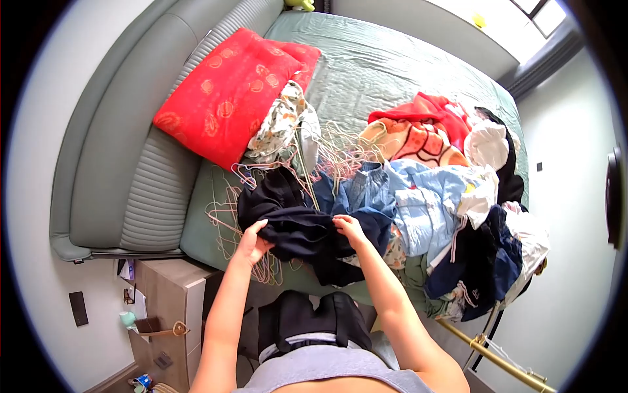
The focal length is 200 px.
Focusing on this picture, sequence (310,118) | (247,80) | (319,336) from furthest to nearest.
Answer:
1. (310,118)
2. (247,80)
3. (319,336)

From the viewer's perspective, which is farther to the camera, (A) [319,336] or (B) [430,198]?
(B) [430,198]

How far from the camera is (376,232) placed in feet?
2.341

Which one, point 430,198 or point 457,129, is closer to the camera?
point 430,198

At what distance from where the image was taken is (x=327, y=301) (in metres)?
0.638

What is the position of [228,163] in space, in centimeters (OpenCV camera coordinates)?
(-35.9, -14.5, 79.0)

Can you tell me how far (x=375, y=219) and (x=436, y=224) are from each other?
0.248 m

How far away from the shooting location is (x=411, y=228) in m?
0.687

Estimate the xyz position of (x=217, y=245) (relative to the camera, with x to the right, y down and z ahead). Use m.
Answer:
(-0.431, 0.208, 0.808)

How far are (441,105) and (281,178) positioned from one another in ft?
2.985

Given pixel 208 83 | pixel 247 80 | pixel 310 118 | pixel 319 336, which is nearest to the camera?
pixel 319 336

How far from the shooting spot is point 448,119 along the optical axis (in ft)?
2.627

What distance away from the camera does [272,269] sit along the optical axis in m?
0.812

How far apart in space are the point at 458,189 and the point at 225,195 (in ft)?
3.318

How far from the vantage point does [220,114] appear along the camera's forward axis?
67.6cm

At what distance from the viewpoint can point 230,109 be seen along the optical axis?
2.267 ft

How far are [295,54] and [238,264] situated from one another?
993mm

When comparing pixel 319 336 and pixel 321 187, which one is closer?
pixel 319 336

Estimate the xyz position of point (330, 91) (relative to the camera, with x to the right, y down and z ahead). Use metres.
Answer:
(0.086, -0.548, 0.935)

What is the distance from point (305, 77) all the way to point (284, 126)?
309 mm

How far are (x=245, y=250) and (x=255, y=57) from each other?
839 mm

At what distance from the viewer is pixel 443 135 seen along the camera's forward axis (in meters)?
0.748

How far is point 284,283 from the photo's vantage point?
0.871m
